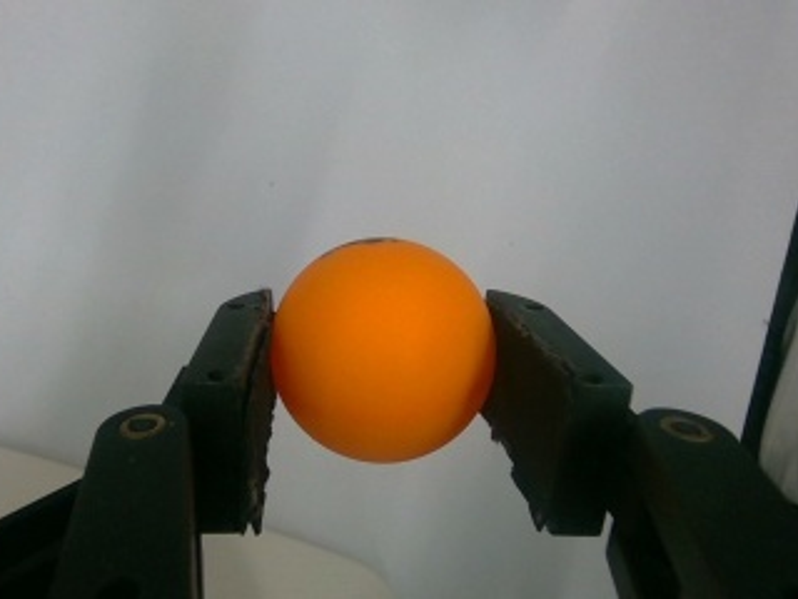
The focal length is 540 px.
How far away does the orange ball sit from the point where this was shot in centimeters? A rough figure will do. 8
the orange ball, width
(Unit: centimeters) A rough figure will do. 4
